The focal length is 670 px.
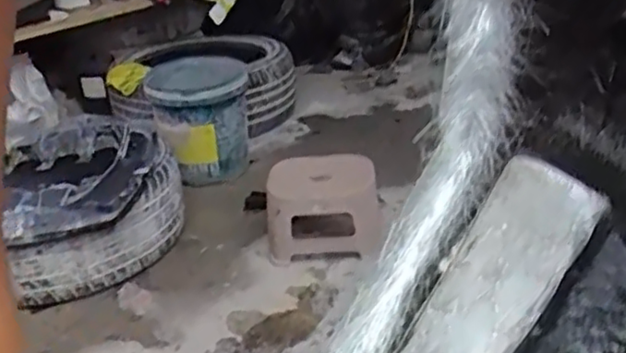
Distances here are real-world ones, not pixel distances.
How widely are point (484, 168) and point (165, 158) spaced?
3.572ft

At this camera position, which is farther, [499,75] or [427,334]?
[499,75]

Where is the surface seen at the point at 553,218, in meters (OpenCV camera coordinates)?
(0.218, 0.038, 0.607)

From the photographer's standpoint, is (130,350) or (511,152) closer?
(511,152)

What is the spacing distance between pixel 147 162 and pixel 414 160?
89.6 cm

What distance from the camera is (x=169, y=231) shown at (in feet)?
5.299

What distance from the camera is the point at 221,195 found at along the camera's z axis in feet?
6.306

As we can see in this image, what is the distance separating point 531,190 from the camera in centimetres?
64.1

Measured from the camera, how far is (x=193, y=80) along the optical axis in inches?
78.94

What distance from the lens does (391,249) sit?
2.369 feet

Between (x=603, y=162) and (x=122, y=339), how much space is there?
1.068 meters

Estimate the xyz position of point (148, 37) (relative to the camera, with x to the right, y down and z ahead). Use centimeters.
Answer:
(-66.1, -55.7, 268.8)

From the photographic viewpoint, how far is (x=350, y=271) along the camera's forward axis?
1501 millimetres

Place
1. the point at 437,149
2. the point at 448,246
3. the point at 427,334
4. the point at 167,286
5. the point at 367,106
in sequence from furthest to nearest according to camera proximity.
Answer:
the point at 367,106 → the point at 167,286 → the point at 437,149 → the point at 448,246 → the point at 427,334

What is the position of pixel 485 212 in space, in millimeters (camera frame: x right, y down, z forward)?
(168, 35, 656)

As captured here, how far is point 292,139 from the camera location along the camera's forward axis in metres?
2.322

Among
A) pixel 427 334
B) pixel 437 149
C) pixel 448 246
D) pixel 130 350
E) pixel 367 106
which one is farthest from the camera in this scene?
pixel 367 106

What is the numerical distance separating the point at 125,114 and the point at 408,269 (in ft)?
6.086

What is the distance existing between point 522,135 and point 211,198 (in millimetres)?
1309

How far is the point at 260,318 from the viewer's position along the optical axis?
4.634 ft

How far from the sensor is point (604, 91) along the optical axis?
0.659 meters

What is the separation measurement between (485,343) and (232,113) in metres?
1.517
